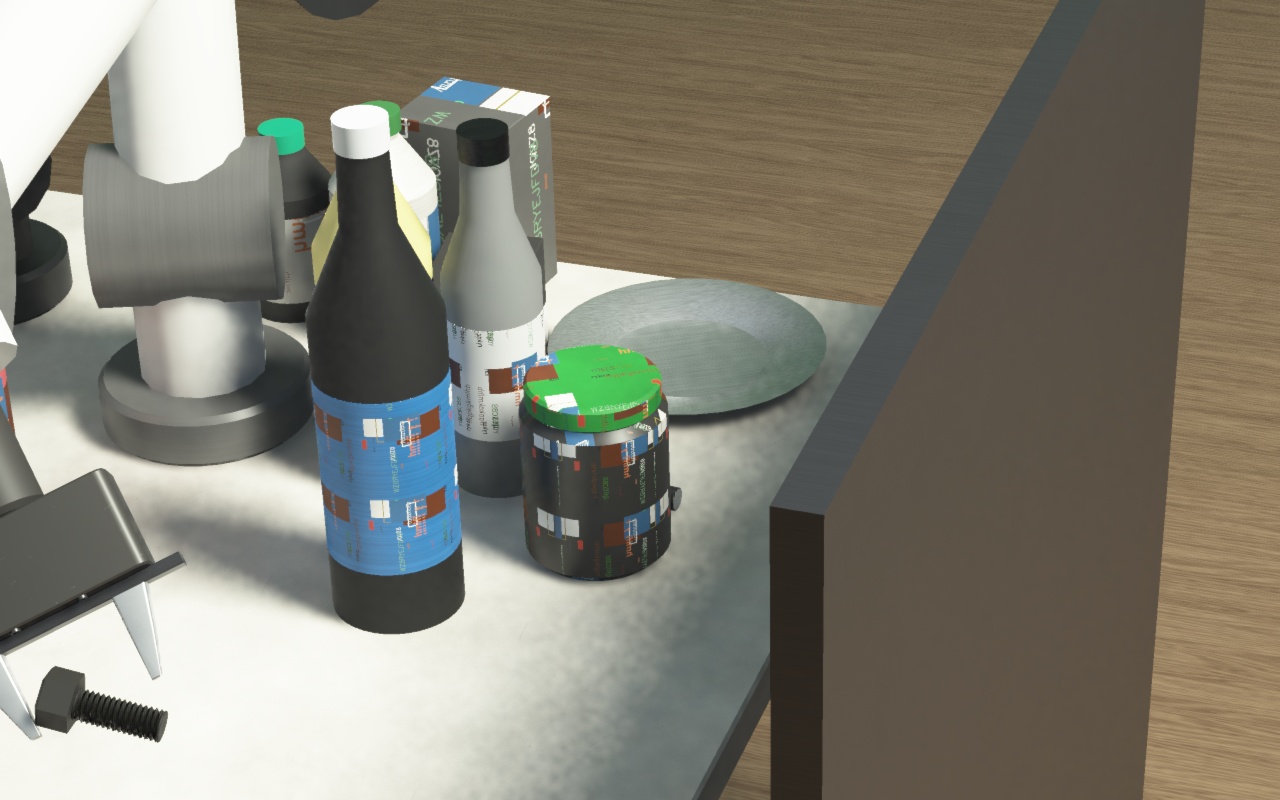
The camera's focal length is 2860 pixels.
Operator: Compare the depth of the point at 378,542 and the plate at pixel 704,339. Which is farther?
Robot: The plate at pixel 704,339.
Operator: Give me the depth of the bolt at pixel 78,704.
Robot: Approximately 132 cm.
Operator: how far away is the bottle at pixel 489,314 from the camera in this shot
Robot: Approximately 166 cm.
